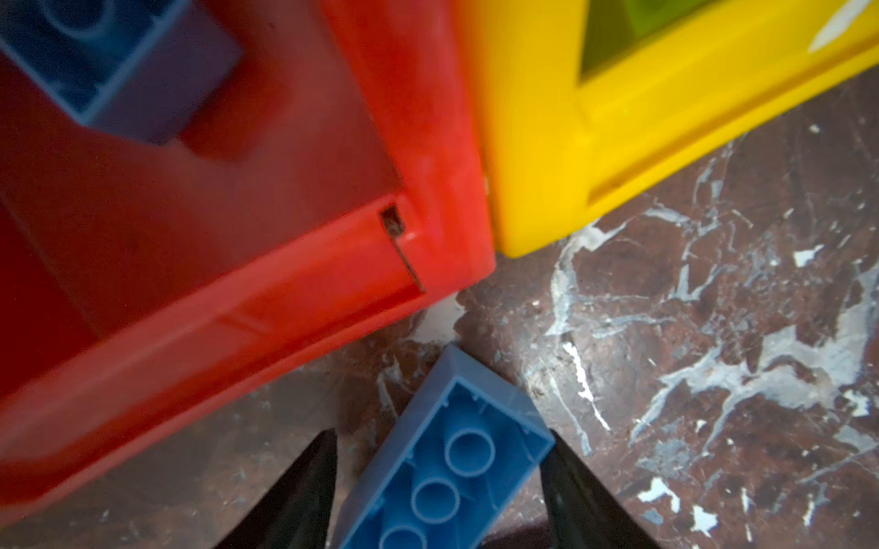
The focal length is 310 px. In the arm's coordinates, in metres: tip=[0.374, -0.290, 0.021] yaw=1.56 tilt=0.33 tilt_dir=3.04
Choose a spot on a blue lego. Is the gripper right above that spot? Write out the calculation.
Blue lego: at (468, 441)
Going straight down, the gripper lands at: (435, 451)
Error right in the image: about 0.009 m
Error up in the image: about 0.009 m
Image right, in the arm's axes = (cos(yaw), sin(yaw)) = (cos(1.56), sin(1.56)) = (0.011, 1.000)
Image up, in the arm's axes = (-sin(yaw), cos(yaw)) = (-1.000, 0.011)
Move = error right * image right + error up * image up = 0.009 * (0.011, 1.000) + 0.009 * (-1.000, 0.011) = (-0.009, 0.009) m
Goal = tip + move = (0.374, -0.290) + (-0.009, 0.009) = (0.365, -0.281) m
Length of the move = sqrt((-0.009)^2 + 0.009^2) = 0.013 m
Lined up (within 0.02 m)? 0.013 < 0.02, so yes
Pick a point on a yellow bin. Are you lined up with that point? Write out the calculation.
Yellow bin: at (621, 121)
Going straight down, the gripper lands at: (435, 451)
Error right in the image: about 0.027 m
Error up in the image: about 0.078 m
Image right, in the arm's axes = (cos(yaw), sin(yaw)) = (cos(1.56), sin(1.56)) = (0.011, 1.000)
Image up, in the arm's axes = (-sin(yaw), cos(yaw)) = (-1.000, 0.011)
Move = error right * image right + error up * image up = 0.027 * (0.011, 1.000) + 0.078 * (-1.000, 0.011) = (-0.078, 0.028) m
Goal = tip + move = (0.374, -0.290) + (-0.078, 0.028) = (0.296, -0.262) m
Length of the move = sqrt((-0.078)^2 + 0.028^2) = 0.083 m
Lined up (within 0.02 m)? 0.083 >= 0.02, so no
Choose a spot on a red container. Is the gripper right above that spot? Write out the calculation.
Red container: at (190, 271)
Going straight down, the gripper lands at: (435, 451)
Error right in the image: about -0.070 m
Error up in the image: about 0.051 m
Image right, in the arm's axes = (cos(yaw), sin(yaw)) = (cos(1.56), sin(1.56)) = (0.011, 1.000)
Image up, in the arm's axes = (-sin(yaw), cos(yaw)) = (-1.000, 0.011)
Move = error right * image right + error up * image up = -0.070 * (0.011, 1.000) + 0.051 * (-1.000, 0.011) = (-0.052, -0.069) m
Goal = tip + move = (0.374, -0.290) + (-0.052, -0.069) = (0.322, -0.359) m
Length of the move = sqrt((-0.052)^2 + (-0.069)^2) = 0.086 m
Lined up (within 0.02 m)? 0.086 >= 0.02, so no
